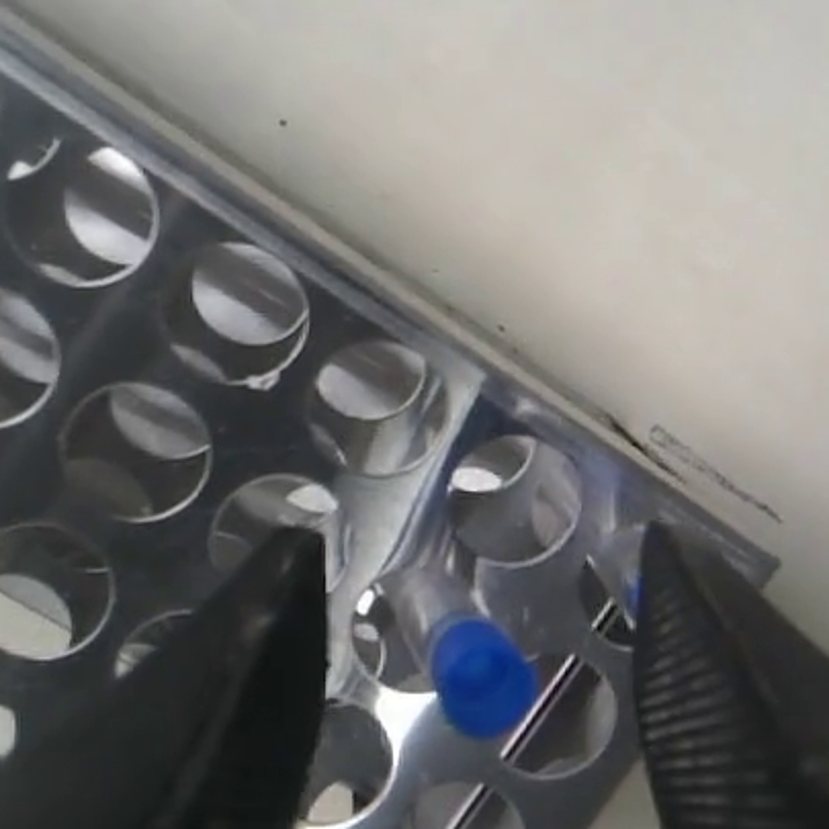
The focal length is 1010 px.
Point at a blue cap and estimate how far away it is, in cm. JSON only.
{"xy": [486, 684], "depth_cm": 12.9}
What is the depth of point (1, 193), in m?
0.146
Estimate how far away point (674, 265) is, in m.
0.250
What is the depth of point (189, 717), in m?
0.076
